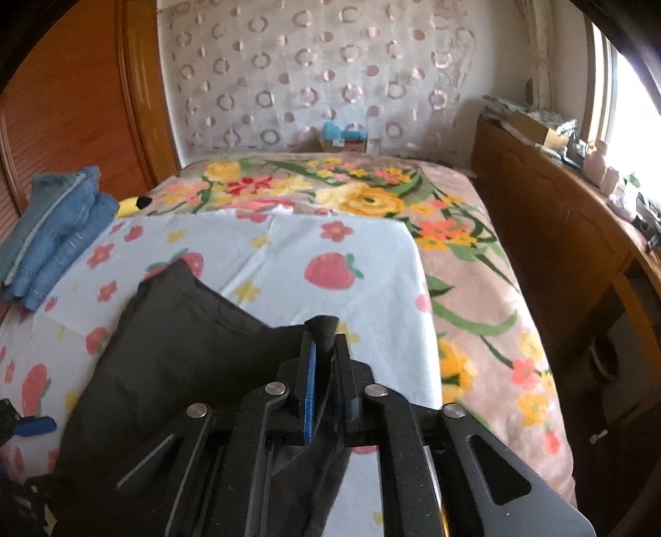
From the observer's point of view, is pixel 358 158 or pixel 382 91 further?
pixel 382 91

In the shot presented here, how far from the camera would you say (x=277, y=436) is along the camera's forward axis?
6.3cm

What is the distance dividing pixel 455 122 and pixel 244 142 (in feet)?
5.356

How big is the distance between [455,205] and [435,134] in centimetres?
106.2

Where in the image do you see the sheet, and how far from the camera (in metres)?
[289,248], 0.257 metres

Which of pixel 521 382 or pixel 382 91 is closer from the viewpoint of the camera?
pixel 521 382

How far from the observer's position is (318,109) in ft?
5.141

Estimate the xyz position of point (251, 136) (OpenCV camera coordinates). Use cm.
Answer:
(-56.8, -108.3, 174.1)

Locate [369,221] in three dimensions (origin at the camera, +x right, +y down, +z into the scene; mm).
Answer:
(53, -61, 288)

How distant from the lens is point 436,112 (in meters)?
1.403

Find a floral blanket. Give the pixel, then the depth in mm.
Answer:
[475, 289], 541 mm

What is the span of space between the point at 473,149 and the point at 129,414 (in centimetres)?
217.2

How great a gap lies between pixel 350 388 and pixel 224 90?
2.130 m

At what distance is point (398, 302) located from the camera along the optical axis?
0.670 feet

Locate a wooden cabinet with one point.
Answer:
(558, 248)

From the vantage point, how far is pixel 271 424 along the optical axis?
0.213 ft

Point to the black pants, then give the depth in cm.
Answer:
(186,351), 16.3 cm

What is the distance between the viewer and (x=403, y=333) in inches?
7.18

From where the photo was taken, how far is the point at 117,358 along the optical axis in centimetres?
13.6

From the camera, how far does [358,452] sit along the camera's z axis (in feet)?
0.403

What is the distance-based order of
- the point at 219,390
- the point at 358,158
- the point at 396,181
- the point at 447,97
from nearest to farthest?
1. the point at 219,390
2. the point at 396,181
3. the point at 358,158
4. the point at 447,97
